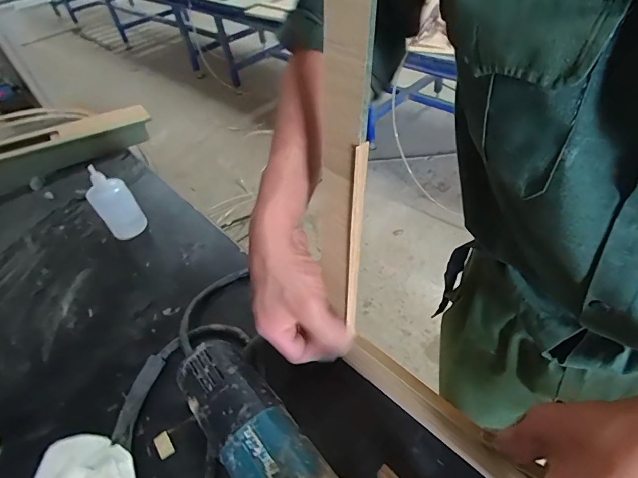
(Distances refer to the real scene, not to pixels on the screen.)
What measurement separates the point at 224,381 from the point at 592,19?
0.361m

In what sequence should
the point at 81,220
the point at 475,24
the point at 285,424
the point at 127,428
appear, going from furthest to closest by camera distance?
the point at 81,220 → the point at 127,428 → the point at 285,424 → the point at 475,24

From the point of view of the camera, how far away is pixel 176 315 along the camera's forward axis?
50.7 cm

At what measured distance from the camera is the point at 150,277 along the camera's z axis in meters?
0.560

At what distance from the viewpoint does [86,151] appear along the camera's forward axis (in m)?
0.777

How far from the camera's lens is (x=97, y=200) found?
0.579 metres

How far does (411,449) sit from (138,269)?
0.420m

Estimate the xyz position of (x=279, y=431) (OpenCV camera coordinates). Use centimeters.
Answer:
(-3.0, 15.4, 32.5)

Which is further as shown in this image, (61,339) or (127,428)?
(61,339)

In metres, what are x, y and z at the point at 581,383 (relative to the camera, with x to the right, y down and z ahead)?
(0.290, 0.159, 0.416)

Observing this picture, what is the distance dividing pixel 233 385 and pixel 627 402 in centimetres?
29.2

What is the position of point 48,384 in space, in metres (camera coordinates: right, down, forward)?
(-0.296, 0.161, 0.474)

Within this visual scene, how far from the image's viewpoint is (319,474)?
30.0cm

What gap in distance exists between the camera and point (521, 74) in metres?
0.204

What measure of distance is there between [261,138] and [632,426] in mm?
2108

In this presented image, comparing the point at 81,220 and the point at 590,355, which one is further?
the point at 81,220

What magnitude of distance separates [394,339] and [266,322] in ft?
3.534

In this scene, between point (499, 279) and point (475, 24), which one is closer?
point (475, 24)

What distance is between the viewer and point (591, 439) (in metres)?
0.224

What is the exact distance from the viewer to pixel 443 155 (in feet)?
6.687

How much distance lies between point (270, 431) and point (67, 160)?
0.675 metres

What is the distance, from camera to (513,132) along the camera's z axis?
240mm

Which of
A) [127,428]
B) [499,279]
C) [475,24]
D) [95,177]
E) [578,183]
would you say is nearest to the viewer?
[475,24]
